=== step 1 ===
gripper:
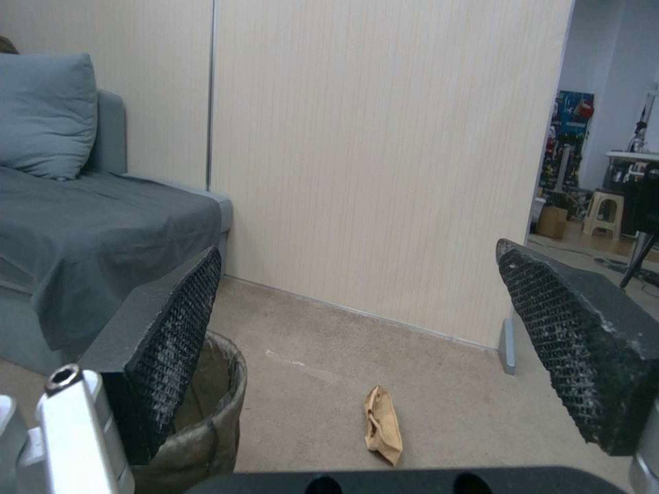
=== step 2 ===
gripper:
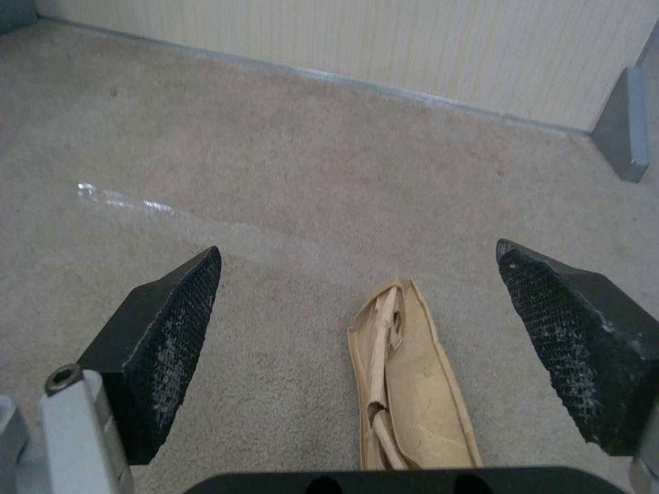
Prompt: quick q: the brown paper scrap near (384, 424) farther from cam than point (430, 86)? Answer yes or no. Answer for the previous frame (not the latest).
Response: No

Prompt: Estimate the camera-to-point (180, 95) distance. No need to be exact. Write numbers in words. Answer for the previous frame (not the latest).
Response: One hundred forty-two centimetres

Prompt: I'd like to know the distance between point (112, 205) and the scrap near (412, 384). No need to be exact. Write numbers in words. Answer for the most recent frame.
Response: Thirty-five centimetres

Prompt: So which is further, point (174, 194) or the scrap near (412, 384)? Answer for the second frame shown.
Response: Point (174, 194)

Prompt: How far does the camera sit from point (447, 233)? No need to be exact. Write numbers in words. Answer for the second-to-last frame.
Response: One hundred twenty-five centimetres

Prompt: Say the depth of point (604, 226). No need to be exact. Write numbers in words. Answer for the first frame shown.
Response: Three hundred eighty-six centimetres

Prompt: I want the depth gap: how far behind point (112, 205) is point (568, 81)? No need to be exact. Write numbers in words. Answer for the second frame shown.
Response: Twenty-three centimetres

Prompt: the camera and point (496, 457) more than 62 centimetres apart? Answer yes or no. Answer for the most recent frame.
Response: No

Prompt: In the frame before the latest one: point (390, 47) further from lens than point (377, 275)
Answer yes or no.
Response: No

